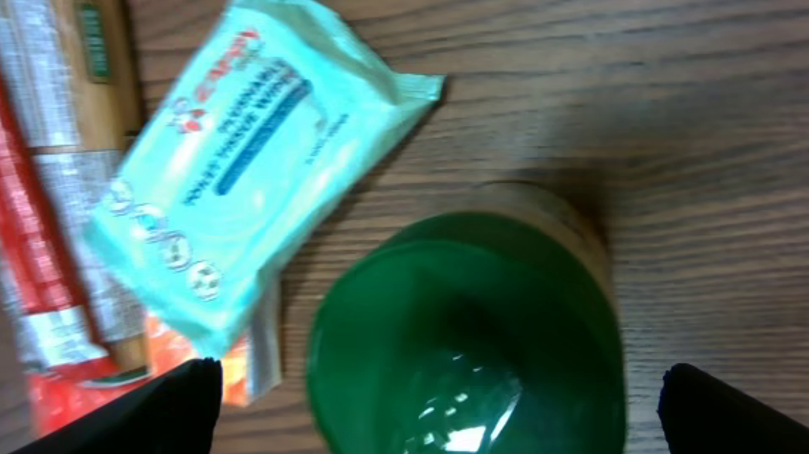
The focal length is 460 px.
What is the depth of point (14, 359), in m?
0.268
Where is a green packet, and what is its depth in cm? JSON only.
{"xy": [287, 111], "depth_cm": 15.3}
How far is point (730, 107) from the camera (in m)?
0.139
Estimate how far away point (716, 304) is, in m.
0.150
